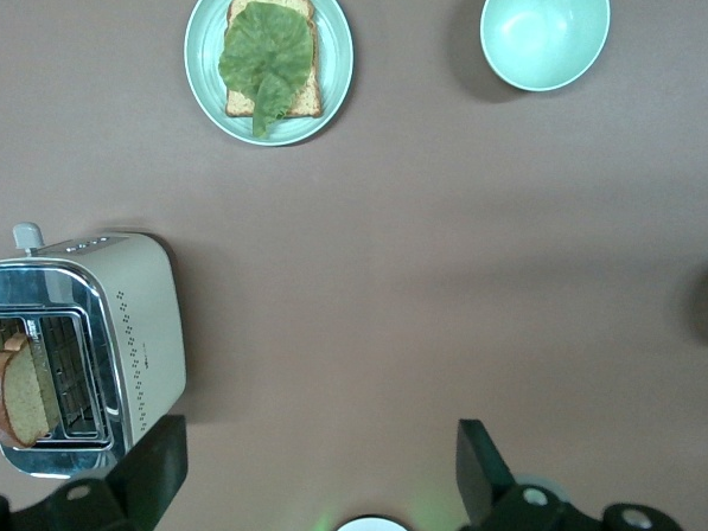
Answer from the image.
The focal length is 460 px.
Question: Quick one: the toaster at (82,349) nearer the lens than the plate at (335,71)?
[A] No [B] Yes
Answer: B

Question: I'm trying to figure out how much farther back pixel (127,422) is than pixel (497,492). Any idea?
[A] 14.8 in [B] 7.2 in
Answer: A

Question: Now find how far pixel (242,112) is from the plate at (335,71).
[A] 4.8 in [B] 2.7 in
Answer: A

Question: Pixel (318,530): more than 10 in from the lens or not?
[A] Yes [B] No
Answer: A

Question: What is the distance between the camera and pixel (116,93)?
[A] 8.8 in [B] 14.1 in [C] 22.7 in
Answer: C

